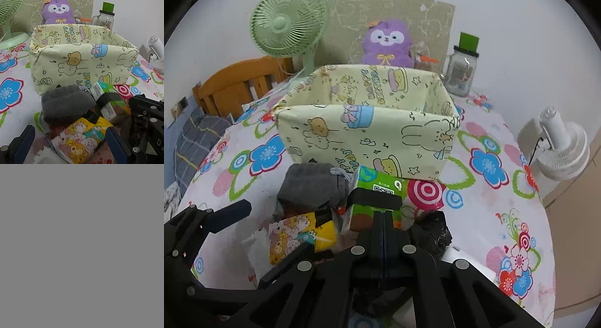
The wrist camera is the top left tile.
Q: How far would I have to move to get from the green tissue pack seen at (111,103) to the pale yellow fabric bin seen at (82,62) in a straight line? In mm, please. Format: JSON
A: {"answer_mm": 74}
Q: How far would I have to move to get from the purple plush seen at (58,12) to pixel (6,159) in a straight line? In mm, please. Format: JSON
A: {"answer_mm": 495}
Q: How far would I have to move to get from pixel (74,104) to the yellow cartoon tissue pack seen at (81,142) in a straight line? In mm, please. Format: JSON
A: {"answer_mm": 56}
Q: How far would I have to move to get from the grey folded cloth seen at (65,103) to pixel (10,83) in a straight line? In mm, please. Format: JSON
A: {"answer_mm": 152}
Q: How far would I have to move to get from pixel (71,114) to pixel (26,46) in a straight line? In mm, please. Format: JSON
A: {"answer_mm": 335}
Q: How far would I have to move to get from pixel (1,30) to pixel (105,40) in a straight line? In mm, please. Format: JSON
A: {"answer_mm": 537}
